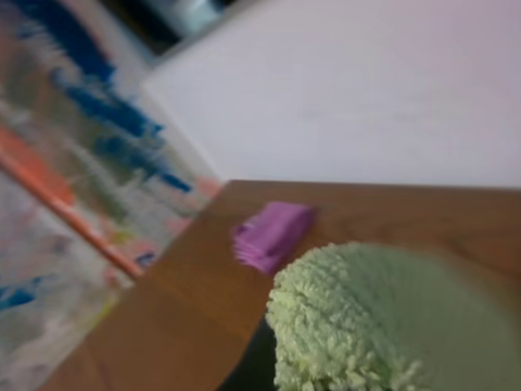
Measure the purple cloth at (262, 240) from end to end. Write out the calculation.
Physical size ≈ 14.7 cm
Endpoints: (245, 264), (291, 203)
Size in pixels = √((291 − 245)² + (264 − 203)²) = 76 px
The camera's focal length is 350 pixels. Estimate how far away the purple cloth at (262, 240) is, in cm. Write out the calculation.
Distance from the camera = focal length × physical size ÷ size in pixels = 350 × 14.7 ÷ 76 = 67.7 cm
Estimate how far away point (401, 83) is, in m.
0.500
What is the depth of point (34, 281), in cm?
100.8
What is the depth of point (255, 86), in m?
0.716
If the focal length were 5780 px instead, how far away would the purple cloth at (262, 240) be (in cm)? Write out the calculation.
Distance from the camera = focal length × physical size ÷ size in pixels = 5780 × 14.7 ÷ 76 = 1118.0 cm
